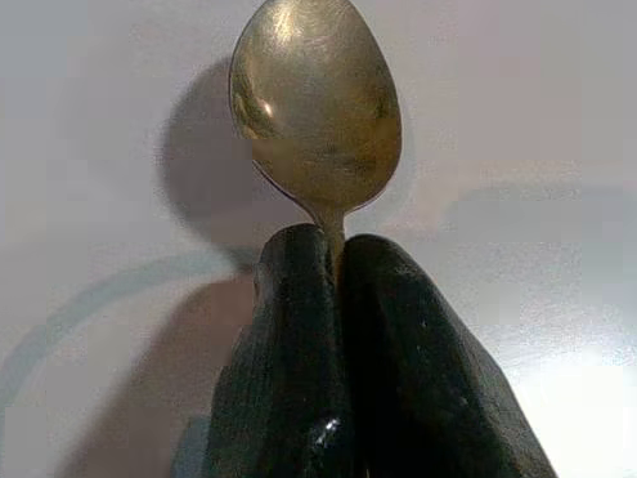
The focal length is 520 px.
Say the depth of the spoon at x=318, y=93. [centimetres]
approx. 11.9 cm
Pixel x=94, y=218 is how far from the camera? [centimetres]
approx. 11.1 cm
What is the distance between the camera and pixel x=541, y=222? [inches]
approx. 5.0 in
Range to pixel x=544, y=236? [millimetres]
approx. 125 mm
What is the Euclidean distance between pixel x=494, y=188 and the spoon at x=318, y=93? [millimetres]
approx. 48 mm
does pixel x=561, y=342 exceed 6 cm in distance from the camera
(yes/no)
yes
